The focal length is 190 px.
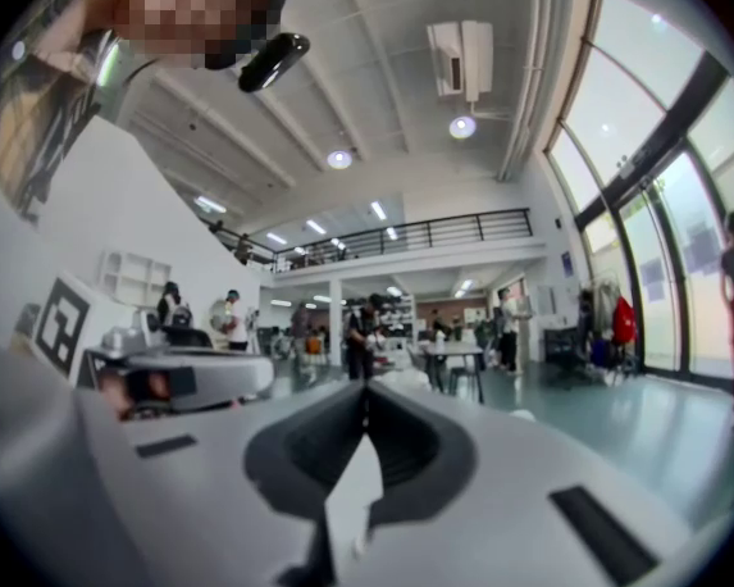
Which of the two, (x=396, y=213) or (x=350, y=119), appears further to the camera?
(x=396, y=213)

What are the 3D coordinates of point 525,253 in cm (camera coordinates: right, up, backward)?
(346.4, 86.1, -346.4)

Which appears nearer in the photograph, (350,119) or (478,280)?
(350,119)

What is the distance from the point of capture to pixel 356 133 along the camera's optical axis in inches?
165.89

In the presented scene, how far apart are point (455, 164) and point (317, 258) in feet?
16.312

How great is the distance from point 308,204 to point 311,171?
1159mm

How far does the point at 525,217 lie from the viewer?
367.8 centimetres

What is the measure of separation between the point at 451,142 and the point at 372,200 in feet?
9.128

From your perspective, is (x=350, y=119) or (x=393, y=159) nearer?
(x=350, y=119)

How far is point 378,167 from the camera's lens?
5118mm

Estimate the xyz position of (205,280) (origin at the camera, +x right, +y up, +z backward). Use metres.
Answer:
(-2.669, 0.209, -2.638)

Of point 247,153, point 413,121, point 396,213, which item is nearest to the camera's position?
point 413,121

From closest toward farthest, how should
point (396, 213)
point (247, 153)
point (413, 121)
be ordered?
point (413, 121) < point (247, 153) < point (396, 213)

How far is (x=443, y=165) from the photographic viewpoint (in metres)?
4.479

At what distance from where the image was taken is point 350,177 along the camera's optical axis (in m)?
5.414

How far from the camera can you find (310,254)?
6030mm

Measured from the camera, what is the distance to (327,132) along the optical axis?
4.334 m

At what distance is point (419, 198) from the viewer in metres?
4.716

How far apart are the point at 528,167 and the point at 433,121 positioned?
2.510 metres

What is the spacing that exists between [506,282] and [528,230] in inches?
70.49

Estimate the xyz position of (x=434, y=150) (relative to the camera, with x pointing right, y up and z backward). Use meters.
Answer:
(1.917, 4.006, -4.501)

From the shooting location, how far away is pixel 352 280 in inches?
199.90

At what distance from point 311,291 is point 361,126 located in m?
5.235
